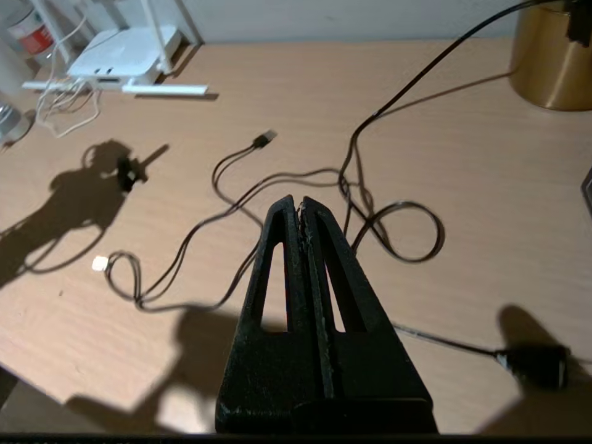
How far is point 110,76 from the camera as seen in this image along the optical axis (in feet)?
2.162

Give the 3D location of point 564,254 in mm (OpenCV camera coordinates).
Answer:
(231, 28, 360)

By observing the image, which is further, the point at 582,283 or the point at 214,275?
the point at 214,275

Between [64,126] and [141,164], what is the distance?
239mm

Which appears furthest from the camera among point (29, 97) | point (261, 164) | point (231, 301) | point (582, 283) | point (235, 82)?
point (29, 97)

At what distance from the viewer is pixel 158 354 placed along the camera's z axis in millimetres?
400

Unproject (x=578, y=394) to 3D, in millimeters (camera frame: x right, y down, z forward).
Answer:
(207, 128, 307)

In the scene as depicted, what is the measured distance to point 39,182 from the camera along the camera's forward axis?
0.609 metres

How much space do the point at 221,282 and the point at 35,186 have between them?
0.406 meters

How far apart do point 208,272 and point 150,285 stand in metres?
0.075

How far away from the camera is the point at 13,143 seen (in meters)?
0.698

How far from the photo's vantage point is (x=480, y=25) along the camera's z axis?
1.630 ft

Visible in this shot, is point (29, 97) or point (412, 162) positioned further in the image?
point (29, 97)

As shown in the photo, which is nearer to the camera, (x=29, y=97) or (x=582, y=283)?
(x=582, y=283)

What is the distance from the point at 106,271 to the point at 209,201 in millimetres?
156

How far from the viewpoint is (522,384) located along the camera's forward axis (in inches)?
12.50

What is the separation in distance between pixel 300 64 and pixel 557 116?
12.85 inches

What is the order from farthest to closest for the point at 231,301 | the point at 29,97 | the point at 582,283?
the point at 29,97 > the point at 231,301 > the point at 582,283

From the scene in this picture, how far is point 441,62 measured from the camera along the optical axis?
512 millimetres

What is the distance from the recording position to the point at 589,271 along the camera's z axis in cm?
35.0

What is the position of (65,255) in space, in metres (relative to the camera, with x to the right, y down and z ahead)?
(-0.312, 0.046, 0.511)

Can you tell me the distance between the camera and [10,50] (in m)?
0.801

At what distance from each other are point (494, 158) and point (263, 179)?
0.827ft
